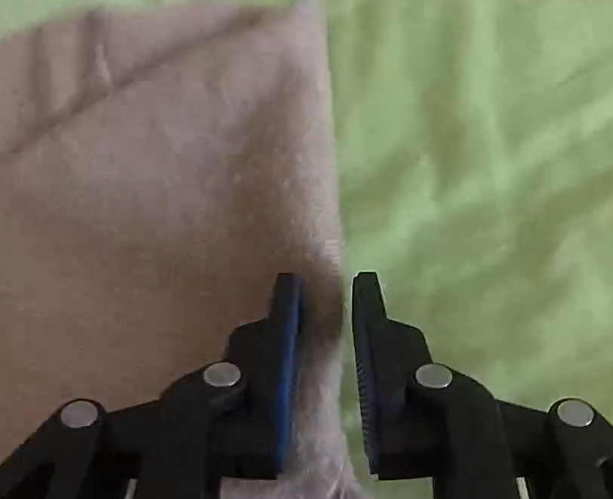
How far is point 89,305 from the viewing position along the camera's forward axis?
15.2 centimetres

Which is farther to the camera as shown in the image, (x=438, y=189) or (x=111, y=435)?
(x=438, y=189)

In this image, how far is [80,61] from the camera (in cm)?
18.8

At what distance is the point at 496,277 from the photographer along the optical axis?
5.86 inches

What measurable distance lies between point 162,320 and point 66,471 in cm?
8.6

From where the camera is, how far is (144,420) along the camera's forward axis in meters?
0.08

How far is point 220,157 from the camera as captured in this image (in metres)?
0.16

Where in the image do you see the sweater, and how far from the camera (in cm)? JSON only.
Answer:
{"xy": [84, 243], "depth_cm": 15.9}

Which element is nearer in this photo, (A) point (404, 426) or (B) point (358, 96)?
(A) point (404, 426)

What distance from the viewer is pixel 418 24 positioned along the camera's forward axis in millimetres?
180

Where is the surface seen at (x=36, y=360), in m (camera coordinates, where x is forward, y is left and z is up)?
(0.148, 0.098, -0.044)

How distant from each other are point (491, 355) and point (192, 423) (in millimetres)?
105

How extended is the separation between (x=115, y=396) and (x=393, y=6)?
193 mm

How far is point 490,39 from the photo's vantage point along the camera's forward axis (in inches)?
6.68

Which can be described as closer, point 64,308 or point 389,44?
point 64,308

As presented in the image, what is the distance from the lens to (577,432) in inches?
2.57

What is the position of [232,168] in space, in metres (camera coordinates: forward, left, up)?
(0.156, 0.026, 0.027)
